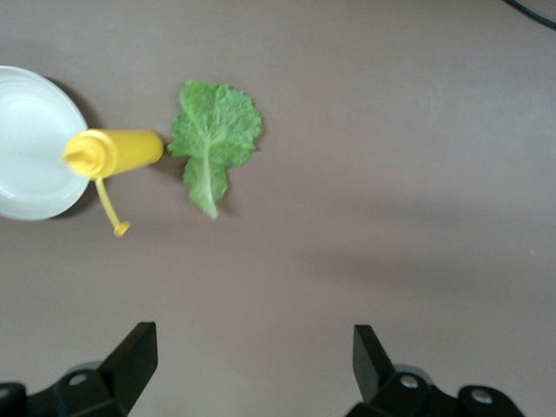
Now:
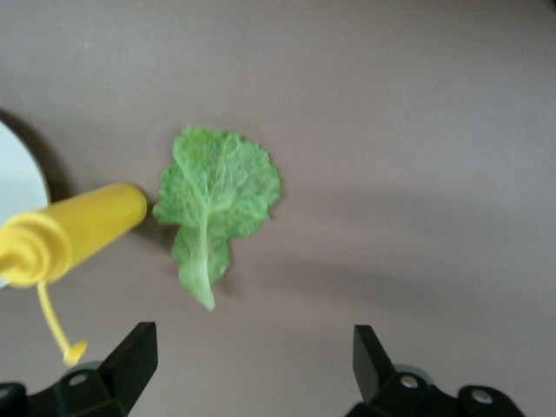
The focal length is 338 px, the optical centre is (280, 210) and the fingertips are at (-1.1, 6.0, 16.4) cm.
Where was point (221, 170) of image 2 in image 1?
[216, 113]
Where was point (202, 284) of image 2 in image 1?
[208, 199]
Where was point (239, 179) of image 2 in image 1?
[230, 119]
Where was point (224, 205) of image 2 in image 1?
[220, 138]
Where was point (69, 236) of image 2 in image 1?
[116, 147]
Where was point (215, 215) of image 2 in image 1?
[214, 147]
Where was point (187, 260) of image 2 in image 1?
[195, 182]
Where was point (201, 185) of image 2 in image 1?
[202, 124]
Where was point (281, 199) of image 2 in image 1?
[263, 133]
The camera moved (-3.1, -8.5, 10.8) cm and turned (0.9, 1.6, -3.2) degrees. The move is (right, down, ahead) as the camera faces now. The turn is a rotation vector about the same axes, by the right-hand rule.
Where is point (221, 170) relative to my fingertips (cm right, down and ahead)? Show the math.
In image 1: (216, 113)
Lens distortion: small
With the camera's turn undone = (216, 113) rotated by (-0.9, -1.6, 3.2) degrees = (212, 115)
Shift in y = 115 - 170 = -55 px
Pixels from centre = 115 - 210 = -95 px
Depth = (focal length × move down - pixels from centre × move ahead) / shift = (338 × (-8.5) - (-95) × 10.8) / (-55) = (-2873 - (-1026)) / (-55) = -1847 / (-55) = 33.6 cm
Right of the camera = (x - centre x) × depth / focal length = (221 - 280) × 33.6 / 338 = -5.9 cm
Down from the camera = (y - centre y) × depth / focal length = (170 - 210) × 33.6 / 338 = -4.0 cm
Offset = (right, down, depth) - fingertips = (-5.9, -4.0, 33.6) - (-1.1, 6.0, 16.4) = (-4.8, -10.0, 17.2) cm
Between the fingers? no
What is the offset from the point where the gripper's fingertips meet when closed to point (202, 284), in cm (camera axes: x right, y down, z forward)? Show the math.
In image 1: (208, 199)
Lens distortion: small
With the camera's turn undone = (208, 199) rotated by (-0.9, -1.6, 3.2) degrees = (199, 200)
Shift in y = 200 - 284 = -84 px
Pixels from centre = 200 - 210 = -10 px
Depth = (focal length × move down - pixels from centre × move ahead) / shift = (338 × (-8.5) - (-10) × 10.8) / (-84) = (-2873 - (-108)) / (-84) = -2765 / (-84) = 32.9 cm
Right of the camera = (x - centre x) × depth / focal length = (202 - 280) × 32.9 / 338 = -7.6 cm
Down from the camera = (y - centre y) × depth / focal length = (284 - 210) × 32.9 / 338 = 7.2 cm
Offset = (right, down, depth) - fingertips = (-7.6, 7.2, 32.9) - (-1.1, 6.0, 16.4) = (-6.5, 1.2, 16.5) cm
Between the fingers? no
